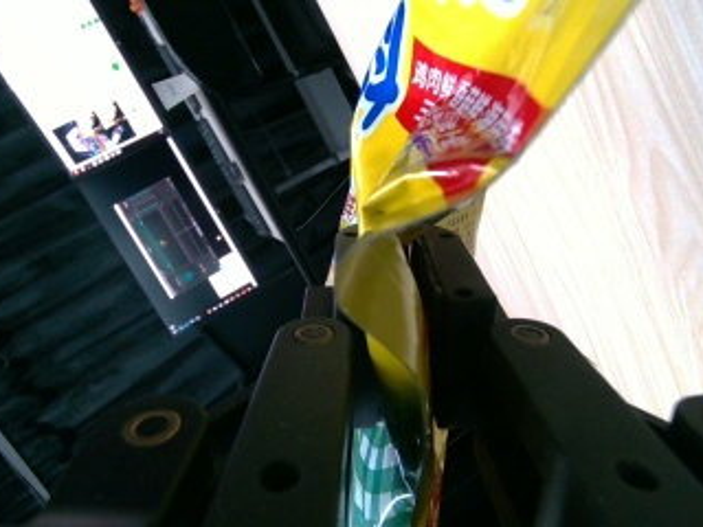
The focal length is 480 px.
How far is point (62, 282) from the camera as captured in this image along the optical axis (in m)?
1.916

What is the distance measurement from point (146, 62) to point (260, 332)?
100.8cm

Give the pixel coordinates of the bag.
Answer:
(469, 88)

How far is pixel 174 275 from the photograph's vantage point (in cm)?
168.2

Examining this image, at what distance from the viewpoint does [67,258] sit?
1909 millimetres

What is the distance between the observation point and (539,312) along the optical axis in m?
0.466

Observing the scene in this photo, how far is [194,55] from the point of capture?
44.62 inches

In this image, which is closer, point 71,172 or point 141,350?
point 71,172

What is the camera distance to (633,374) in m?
0.375

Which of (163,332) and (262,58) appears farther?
(163,332)

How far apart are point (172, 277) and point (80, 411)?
0.818m

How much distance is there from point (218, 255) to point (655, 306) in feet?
5.064

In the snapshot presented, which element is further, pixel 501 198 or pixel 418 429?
pixel 501 198

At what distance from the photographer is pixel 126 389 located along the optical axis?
201.5 centimetres

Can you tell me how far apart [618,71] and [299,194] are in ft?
5.691

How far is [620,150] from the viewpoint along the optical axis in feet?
0.888

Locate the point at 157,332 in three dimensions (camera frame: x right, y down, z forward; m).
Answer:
(-0.813, 0.290, 2.002)

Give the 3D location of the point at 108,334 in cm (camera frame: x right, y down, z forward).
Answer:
(-100.0, 29.4, 197.2)
